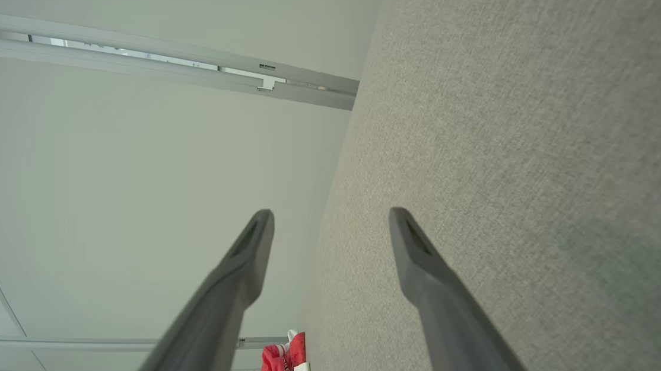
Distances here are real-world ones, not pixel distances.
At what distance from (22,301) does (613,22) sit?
1410mm

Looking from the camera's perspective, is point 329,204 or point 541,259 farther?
point 329,204

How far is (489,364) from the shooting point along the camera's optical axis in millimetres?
56

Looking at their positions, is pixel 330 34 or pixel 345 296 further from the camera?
pixel 330 34

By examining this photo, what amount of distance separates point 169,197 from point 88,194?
20.3 cm

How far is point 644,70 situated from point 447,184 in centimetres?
10.4

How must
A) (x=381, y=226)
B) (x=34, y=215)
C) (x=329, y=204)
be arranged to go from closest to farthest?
(x=381, y=226), (x=329, y=204), (x=34, y=215)

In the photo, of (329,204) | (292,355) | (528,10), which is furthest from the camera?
(292,355)

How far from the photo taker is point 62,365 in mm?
1012

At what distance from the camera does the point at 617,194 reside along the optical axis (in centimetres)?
10.8

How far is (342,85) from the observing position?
28.29 inches

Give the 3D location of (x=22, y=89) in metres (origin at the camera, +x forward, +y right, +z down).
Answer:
(0.595, -0.677, -0.212)

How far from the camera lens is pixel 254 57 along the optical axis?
65.4cm

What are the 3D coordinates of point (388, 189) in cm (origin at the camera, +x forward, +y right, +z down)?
(26.3, 5.2, 0.4)

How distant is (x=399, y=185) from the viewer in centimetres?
24.8

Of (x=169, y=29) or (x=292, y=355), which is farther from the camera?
(x=169, y=29)

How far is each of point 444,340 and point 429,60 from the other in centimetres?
21.3

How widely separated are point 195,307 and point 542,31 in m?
0.182

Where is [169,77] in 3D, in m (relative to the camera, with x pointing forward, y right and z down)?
(0.639, -0.357, -0.240)

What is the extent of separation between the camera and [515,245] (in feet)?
0.470

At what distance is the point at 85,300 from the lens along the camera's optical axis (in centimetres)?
90.0

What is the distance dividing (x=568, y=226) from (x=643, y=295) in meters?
0.033

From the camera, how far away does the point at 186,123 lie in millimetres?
695
